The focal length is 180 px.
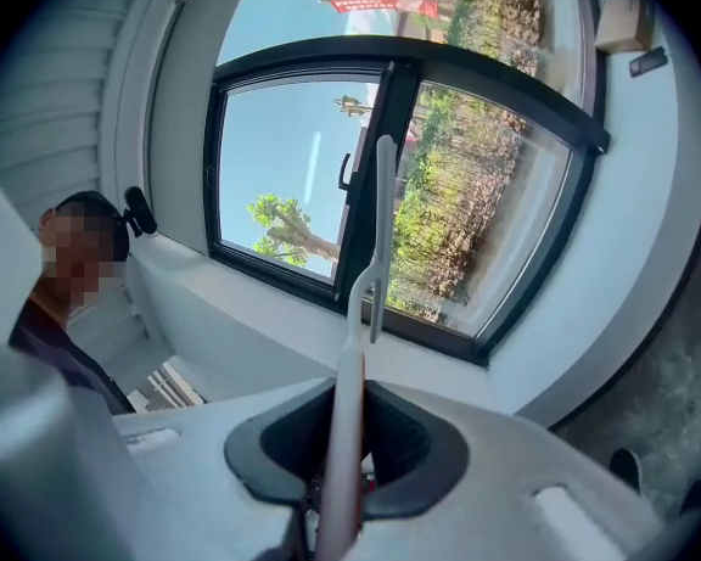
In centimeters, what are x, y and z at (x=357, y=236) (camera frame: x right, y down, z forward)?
(2.2, -14.3, 59.3)

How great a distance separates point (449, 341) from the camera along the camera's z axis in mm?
650

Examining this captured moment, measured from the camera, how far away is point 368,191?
523mm

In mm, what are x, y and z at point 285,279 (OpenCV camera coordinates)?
(-273, -6, 748)

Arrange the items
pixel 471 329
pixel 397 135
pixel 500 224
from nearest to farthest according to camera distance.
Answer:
pixel 397 135 < pixel 500 224 < pixel 471 329

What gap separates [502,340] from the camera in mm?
567

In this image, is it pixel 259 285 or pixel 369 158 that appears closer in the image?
pixel 369 158

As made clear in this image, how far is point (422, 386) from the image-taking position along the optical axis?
48.4cm

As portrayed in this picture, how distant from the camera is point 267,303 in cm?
65.3

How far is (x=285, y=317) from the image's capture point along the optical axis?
62.0 centimetres

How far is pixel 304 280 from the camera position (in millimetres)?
734

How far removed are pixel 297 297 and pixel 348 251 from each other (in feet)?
0.941

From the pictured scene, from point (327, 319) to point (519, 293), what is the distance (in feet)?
2.311

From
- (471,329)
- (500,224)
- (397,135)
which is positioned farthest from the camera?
(471,329)

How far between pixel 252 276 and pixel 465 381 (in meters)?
0.947

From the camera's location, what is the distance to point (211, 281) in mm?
677

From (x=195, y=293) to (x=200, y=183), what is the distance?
0.474 m

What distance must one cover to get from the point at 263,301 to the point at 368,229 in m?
0.463

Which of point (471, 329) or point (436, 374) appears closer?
point (436, 374)

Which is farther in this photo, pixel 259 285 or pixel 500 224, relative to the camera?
pixel 259 285

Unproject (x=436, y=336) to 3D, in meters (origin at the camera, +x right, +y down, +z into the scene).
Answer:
(0.336, 0.217, 0.659)

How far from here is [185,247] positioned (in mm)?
855

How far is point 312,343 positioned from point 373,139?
2.072 ft
